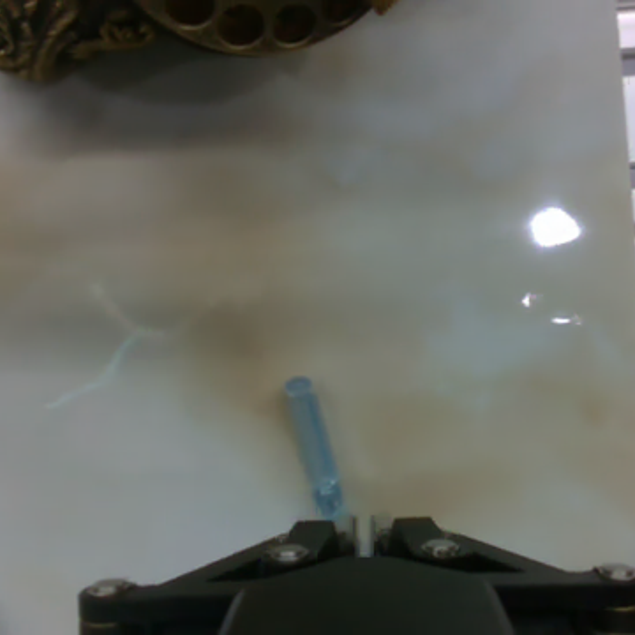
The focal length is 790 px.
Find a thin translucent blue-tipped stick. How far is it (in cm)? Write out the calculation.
Position in the image: (316, 455)
Edge pixels: (295, 377), (335, 518)
Size in pixels = sqrt((335 - 295)**2 + (518 - 377)**2) = 147 px
Real size ~ 5.1 cm
Depth = focal length * real size / size in pixels = 790 * 5.1 / 147 = 27.4 cm
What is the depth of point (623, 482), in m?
0.292
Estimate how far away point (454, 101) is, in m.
0.277
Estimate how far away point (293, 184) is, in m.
0.272
